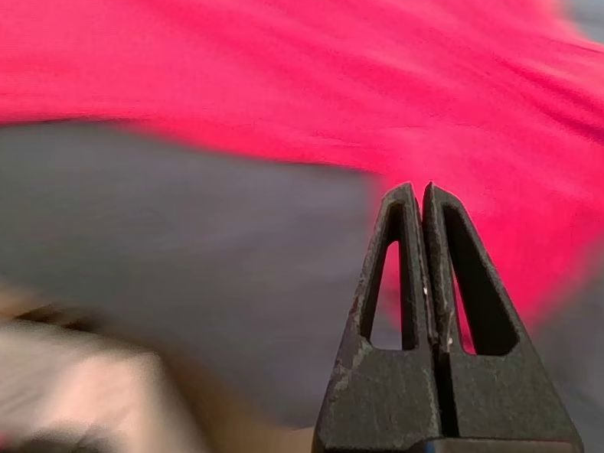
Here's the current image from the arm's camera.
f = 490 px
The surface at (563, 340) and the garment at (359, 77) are 22 centimetres apart.
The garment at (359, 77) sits 32 centimetres from the camera.
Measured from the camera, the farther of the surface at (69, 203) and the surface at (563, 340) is the surface at (69, 203).
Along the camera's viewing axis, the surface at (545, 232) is 28 centimetres out.
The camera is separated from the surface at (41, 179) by 36 centimetres.
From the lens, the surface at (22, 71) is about 34 centimetres away.
